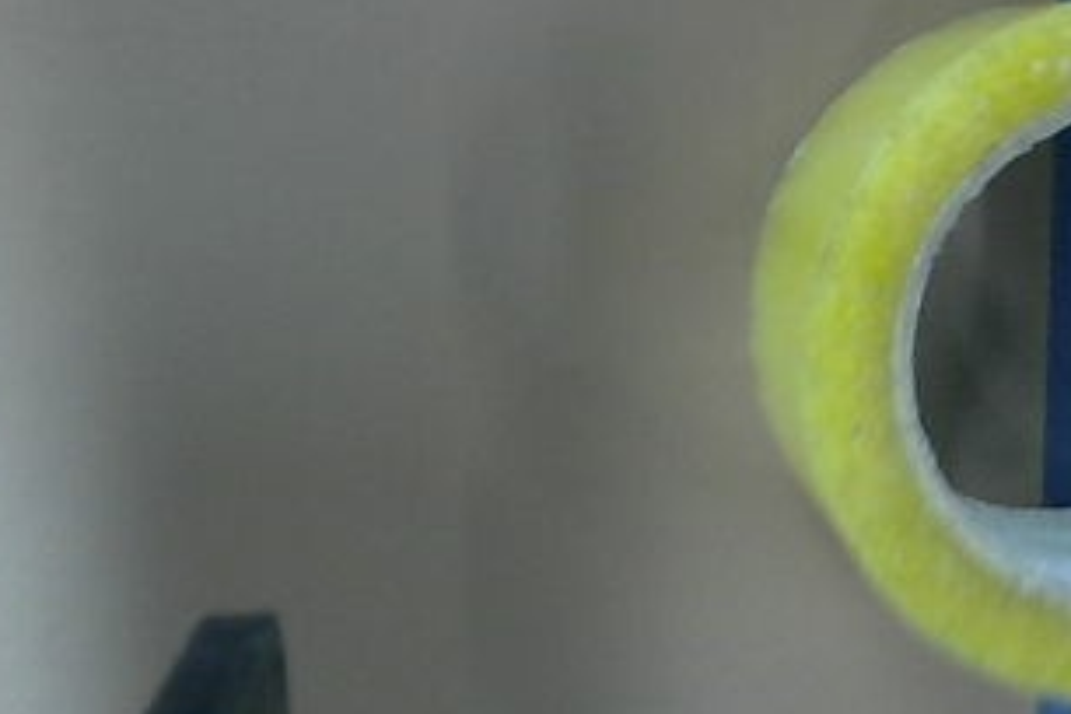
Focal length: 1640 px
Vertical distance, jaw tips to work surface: 13.5cm
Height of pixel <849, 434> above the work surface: 4.9cm
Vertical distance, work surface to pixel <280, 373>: 0.0cm
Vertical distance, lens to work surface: 28.8cm
